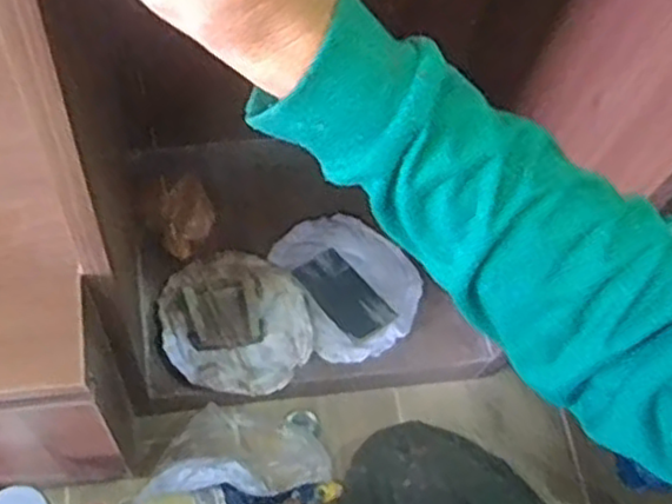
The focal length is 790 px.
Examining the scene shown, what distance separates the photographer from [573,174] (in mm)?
357

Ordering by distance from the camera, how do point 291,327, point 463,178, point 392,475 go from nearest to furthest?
point 463,178 → point 392,475 → point 291,327

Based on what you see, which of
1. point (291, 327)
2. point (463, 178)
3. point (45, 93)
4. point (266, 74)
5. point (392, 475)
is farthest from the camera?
point (291, 327)

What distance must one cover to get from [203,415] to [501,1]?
571 millimetres

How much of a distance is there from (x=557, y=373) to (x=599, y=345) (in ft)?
0.118

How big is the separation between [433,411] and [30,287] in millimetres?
600

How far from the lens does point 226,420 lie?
95.6 cm

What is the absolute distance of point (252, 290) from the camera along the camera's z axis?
3.095ft

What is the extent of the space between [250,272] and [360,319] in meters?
0.145

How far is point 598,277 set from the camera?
353 mm

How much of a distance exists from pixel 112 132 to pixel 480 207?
0.681m

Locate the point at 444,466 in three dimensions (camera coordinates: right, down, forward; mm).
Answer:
(107, 214, 788)

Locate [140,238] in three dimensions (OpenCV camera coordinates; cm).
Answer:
(-23.8, -1.7, 95.1)

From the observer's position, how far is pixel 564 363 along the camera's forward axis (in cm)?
38.2

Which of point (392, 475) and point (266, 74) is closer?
point (266, 74)

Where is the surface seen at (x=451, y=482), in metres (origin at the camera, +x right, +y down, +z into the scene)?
(0.111, 0.223, 0.765)

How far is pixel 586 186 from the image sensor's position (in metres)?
0.357

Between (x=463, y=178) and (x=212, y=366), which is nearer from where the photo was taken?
(x=463, y=178)

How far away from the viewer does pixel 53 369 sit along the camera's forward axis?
0.549 m

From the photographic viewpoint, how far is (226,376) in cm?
89.8

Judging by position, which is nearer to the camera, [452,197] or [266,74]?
[266,74]

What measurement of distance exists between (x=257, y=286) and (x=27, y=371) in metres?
0.423

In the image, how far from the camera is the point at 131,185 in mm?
943
